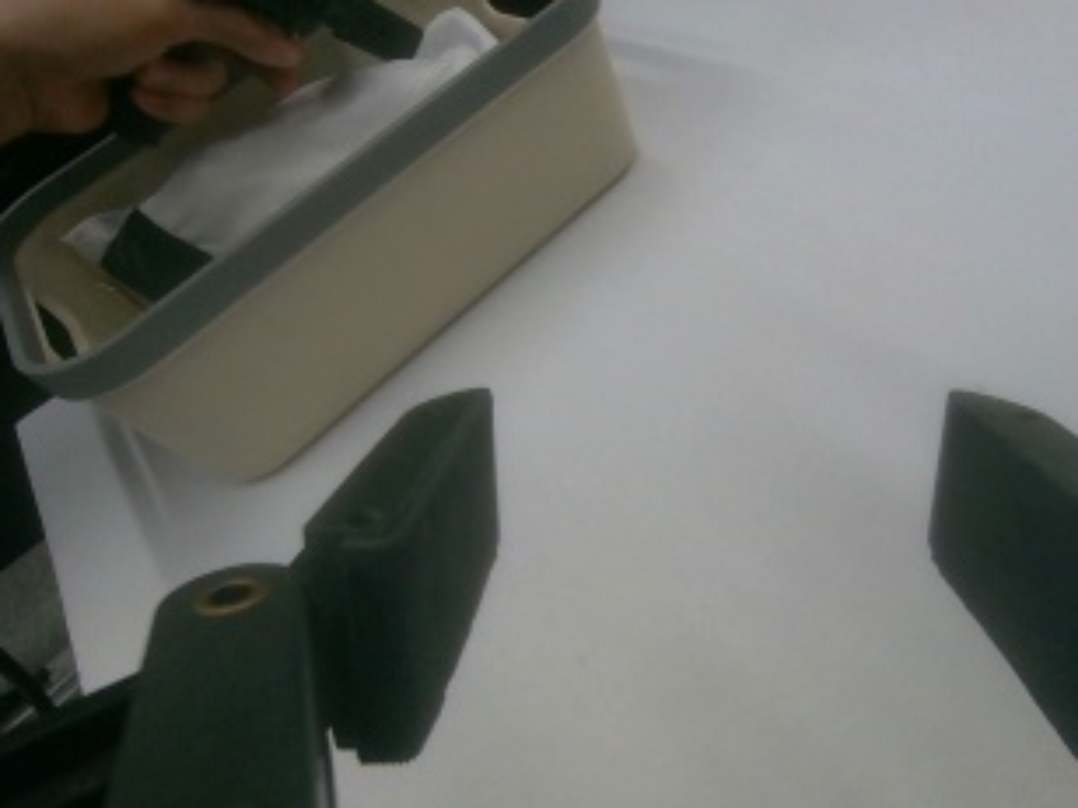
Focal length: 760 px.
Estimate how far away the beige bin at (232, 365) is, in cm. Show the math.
Real span ≈ 24.2 cm
Edge pixels: (58, 392), (598, 35)
Span in the image = sqrt((598 - 58)^2 + (392 - 35)^2) = 647 px
Distance = focal length * real span / span in the image = 760 * 24.2 / 647 = 28.4 cm
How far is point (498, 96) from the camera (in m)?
0.30
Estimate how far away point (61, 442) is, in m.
0.39
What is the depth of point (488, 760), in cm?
21.3
